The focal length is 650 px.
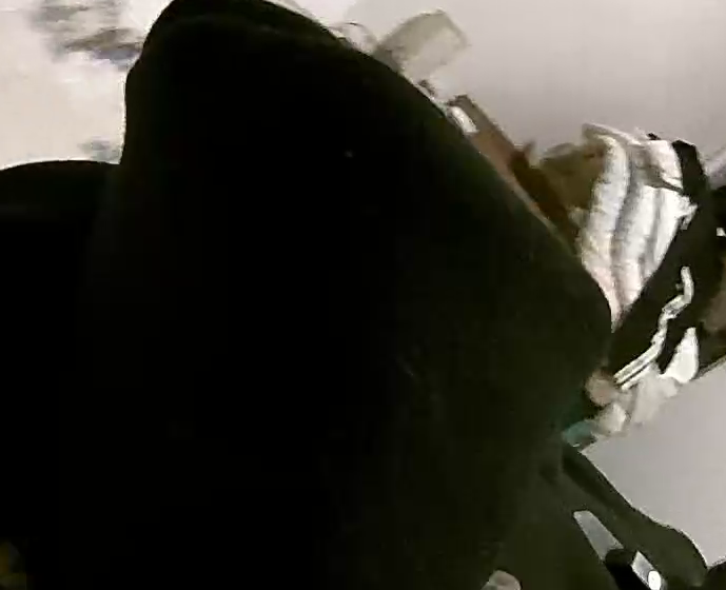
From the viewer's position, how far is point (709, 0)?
1774 mm

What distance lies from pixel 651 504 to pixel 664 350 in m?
0.94

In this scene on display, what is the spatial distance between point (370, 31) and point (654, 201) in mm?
922

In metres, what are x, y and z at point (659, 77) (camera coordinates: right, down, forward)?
(1.086, -0.759, 2.035)

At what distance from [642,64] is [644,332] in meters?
0.96

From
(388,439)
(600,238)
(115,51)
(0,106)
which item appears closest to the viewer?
(388,439)

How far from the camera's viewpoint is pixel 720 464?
7.060 feet

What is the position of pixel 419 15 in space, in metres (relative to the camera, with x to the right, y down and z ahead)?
(0.174, -0.748, 1.614)

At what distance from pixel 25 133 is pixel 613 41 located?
1.91 meters

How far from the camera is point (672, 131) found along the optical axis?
2.31 metres

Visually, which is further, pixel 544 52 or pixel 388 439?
pixel 544 52

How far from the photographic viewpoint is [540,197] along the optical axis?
85.79 inches

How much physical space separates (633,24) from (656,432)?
1515 millimetres

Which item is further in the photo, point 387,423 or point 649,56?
point 649,56

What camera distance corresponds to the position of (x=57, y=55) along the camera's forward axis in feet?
1.79

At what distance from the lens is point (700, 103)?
2.21 meters

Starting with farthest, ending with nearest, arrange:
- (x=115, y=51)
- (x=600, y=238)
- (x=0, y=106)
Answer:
(x=600, y=238) → (x=115, y=51) → (x=0, y=106)

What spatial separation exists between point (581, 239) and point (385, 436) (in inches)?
71.19

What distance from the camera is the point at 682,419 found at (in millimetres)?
2297

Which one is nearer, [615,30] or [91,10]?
[91,10]

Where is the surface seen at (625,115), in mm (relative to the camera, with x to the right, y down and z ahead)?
(988, -648, 2171)

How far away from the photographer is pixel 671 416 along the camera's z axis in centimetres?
232.8

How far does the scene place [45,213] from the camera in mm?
87
